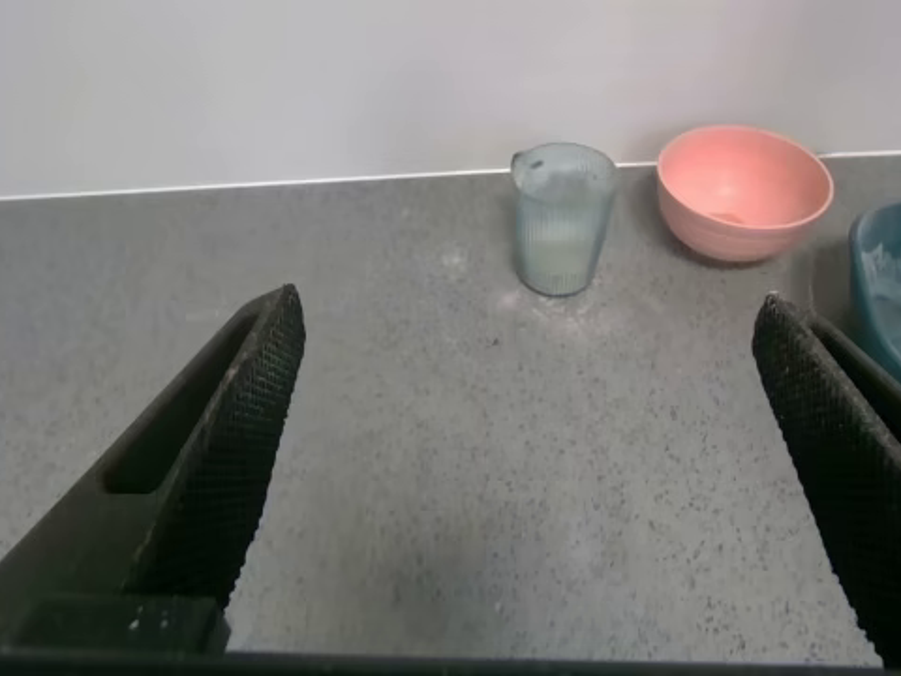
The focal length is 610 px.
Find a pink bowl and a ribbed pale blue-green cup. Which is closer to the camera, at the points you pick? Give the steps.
Pink bowl: pixel (742, 179), depth ~ 57.7 cm
Ribbed pale blue-green cup: pixel (564, 171), depth ~ 50.8 cm
Depths: 50.8 < 57.7
Closer to the camera: ribbed pale blue-green cup
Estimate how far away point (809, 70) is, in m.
0.585
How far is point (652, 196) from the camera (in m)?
0.625
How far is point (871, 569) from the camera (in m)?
0.084
